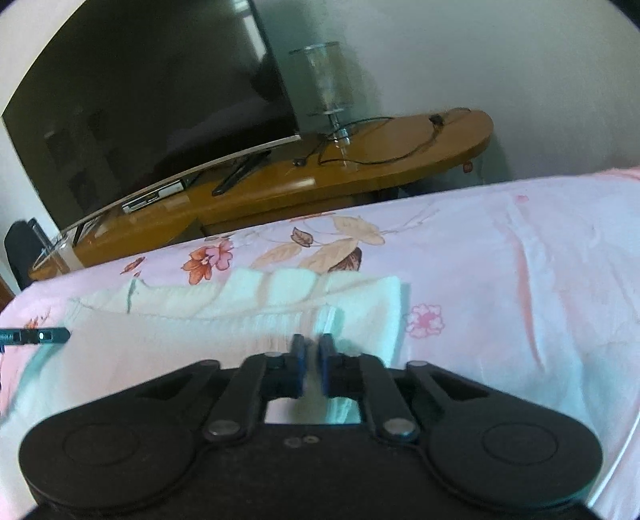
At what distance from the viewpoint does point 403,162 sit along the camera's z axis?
0.531 metres

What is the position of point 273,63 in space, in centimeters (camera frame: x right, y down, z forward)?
(-8.2, -44.9, 53.0)

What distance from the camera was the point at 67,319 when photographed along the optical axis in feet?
0.953

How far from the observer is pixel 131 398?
0.060 metres

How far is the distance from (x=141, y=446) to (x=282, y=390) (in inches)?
2.31

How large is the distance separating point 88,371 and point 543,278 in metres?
0.367

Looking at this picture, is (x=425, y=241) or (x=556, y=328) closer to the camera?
(x=556, y=328)

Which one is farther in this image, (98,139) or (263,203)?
(98,139)

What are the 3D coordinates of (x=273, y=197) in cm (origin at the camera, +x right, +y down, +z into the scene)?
(-7.5, -15.0, 58.2)

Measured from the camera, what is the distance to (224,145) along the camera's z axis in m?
0.689

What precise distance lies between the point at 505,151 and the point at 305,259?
88.4 cm

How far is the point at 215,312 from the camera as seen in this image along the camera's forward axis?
8.62 inches

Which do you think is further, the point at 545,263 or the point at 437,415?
the point at 545,263

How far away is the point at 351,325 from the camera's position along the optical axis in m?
0.172

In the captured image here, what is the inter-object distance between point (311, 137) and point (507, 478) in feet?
2.701

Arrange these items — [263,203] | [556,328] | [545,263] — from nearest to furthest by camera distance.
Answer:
1. [556,328]
2. [545,263]
3. [263,203]

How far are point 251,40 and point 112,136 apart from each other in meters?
0.509

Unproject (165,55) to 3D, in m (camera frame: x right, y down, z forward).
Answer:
(-0.357, -0.529, 0.523)

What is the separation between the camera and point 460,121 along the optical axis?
2.076ft

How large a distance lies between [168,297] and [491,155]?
37.37 inches

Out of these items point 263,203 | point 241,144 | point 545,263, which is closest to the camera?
point 545,263

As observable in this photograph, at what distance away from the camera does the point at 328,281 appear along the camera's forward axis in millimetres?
209

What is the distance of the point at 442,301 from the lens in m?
0.170
